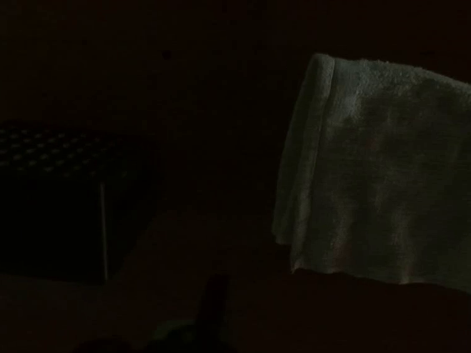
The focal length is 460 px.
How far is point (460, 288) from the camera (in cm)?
42.8
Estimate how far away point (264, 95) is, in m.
0.404
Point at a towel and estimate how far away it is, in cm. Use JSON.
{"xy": [413, 147], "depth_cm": 39.4}
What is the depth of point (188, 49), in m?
0.389
